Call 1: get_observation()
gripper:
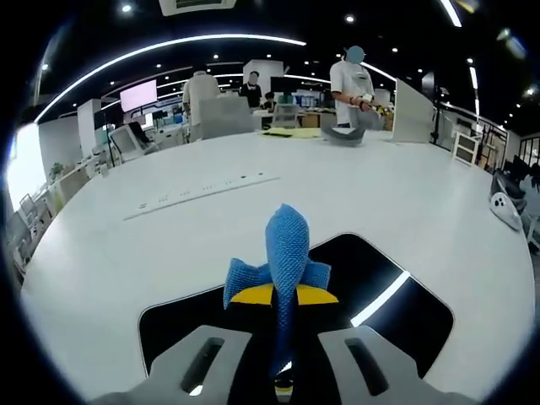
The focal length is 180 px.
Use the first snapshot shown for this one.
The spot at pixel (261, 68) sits 4417 mm from the camera.
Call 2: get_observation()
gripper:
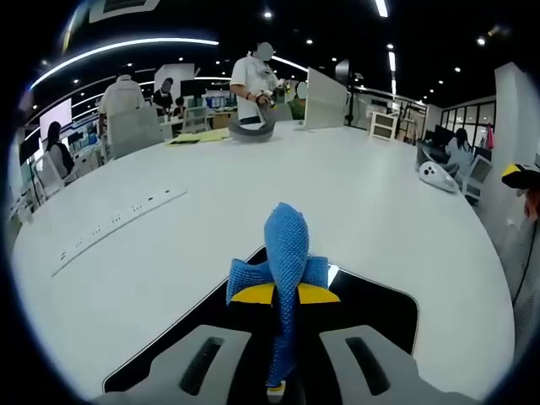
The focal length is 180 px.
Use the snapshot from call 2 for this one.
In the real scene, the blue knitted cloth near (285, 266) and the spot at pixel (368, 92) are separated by 6325 mm, point to point.
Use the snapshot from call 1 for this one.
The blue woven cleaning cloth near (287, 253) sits 106 mm from the camera.
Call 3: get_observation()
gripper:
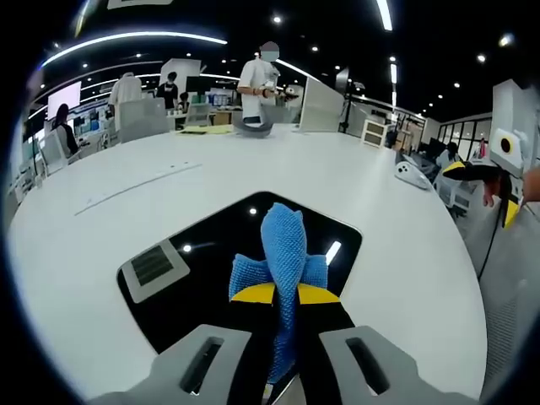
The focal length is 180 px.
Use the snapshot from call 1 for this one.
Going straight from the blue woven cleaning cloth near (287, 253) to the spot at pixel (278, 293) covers 25 mm.
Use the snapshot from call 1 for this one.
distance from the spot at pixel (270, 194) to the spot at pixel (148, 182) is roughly 317 mm
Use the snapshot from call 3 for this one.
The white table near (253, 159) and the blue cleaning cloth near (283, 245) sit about 331 mm from each other.
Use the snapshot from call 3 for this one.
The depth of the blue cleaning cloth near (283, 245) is 115 mm.
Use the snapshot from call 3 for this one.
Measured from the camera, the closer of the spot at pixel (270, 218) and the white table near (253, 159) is the spot at pixel (270, 218).
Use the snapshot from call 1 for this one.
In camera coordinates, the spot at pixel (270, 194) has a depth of 272 mm.
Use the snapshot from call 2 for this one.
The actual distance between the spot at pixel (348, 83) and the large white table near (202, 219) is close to 1925 mm.
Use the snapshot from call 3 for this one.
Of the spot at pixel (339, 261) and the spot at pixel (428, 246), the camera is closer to the spot at pixel (339, 261).
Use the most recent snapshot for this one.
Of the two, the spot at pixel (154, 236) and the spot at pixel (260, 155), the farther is the spot at pixel (260, 155).
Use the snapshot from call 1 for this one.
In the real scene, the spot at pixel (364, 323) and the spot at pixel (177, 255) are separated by 185 mm, point to point.
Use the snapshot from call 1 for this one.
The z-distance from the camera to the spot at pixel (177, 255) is 163 mm.
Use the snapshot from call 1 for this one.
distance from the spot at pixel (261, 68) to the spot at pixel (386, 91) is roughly 4290 mm
